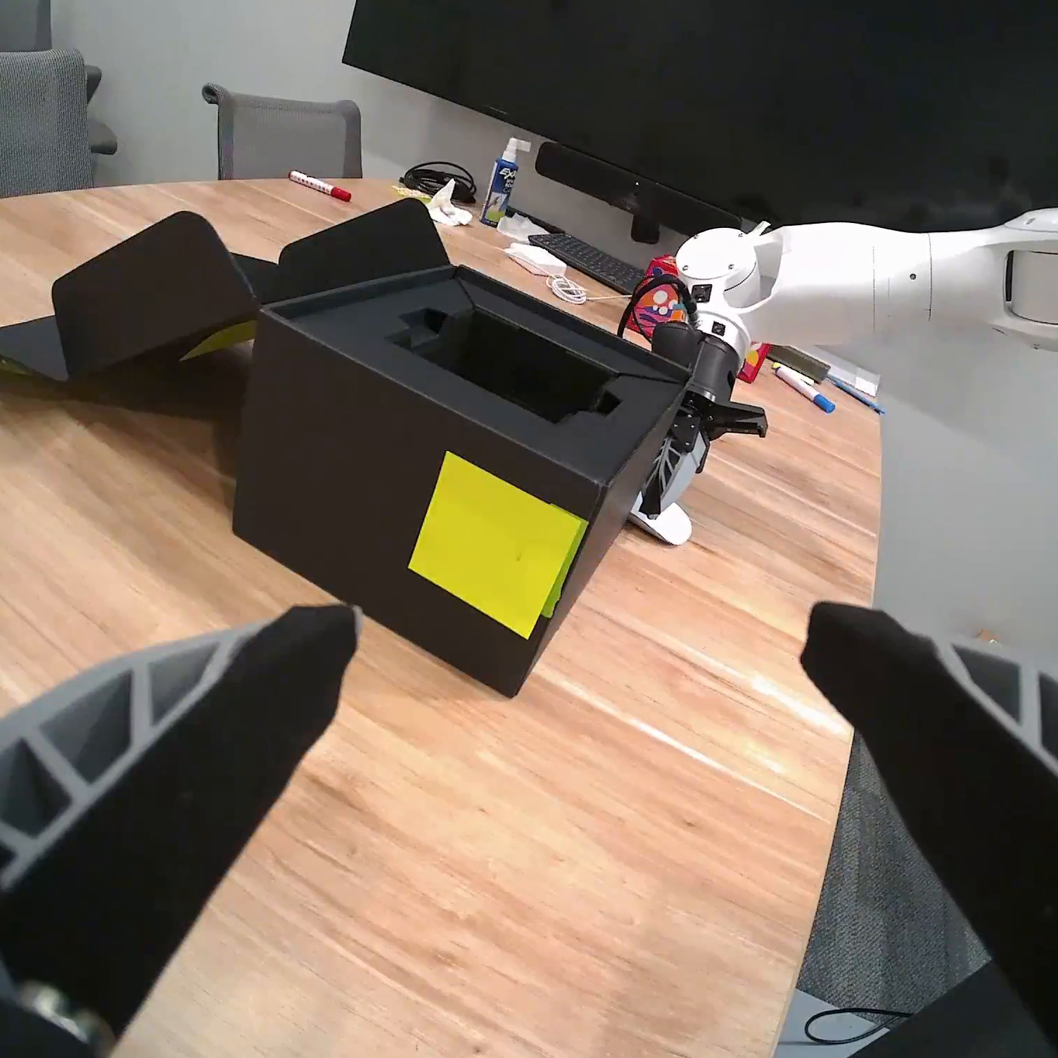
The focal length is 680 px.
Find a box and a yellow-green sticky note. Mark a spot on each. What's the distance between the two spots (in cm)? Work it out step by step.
Box: pixel (447, 444), depth ≈ 33.9 cm
Yellow-green sticky note: pixel (497, 546), depth ≈ 34.8 cm
Offset in the image plane ≈ 5.8 cm
Depth offset = 34.8 - 33.9 = 0.9 cm
Distance = √(offset in the image plane² + depth offset²) = √(5.8² + 0.9²) = 5.9 cm
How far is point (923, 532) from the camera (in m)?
1.56
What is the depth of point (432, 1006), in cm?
23.7
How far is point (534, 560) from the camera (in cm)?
34.2
